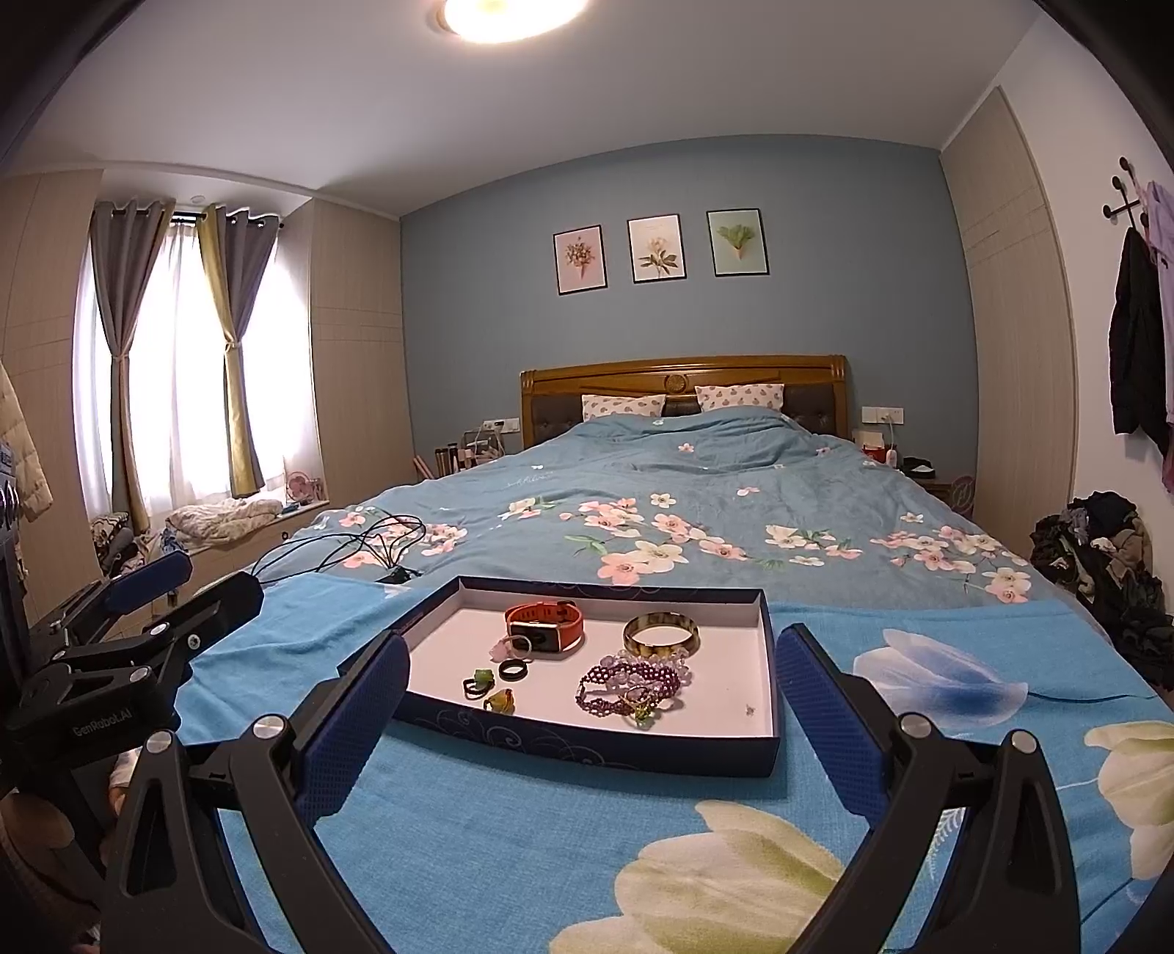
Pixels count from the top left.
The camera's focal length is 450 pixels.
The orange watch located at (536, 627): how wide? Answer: 0.063 meters, roughly.
